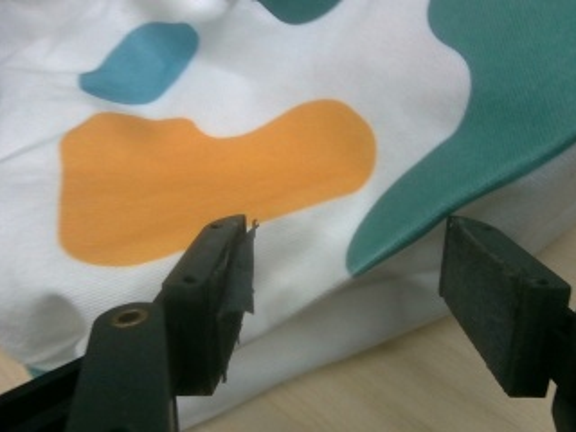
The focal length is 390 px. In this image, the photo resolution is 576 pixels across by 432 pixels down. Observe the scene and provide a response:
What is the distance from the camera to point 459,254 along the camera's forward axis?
8.8 centimetres

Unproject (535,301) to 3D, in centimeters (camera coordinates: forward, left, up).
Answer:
(6.6, -4.4, -1.5)

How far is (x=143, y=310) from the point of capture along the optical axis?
6.9 cm

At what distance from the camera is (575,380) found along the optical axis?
0.204 feet

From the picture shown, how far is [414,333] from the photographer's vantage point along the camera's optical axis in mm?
152

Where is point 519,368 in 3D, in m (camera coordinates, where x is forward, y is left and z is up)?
(0.069, -0.043, -0.028)

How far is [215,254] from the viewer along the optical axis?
8.2cm

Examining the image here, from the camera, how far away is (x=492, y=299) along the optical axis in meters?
0.076

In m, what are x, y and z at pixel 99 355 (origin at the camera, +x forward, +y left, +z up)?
(0.060, 0.028, -0.021)

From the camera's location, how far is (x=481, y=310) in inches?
3.12

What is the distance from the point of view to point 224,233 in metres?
0.092

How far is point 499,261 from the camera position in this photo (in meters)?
0.074
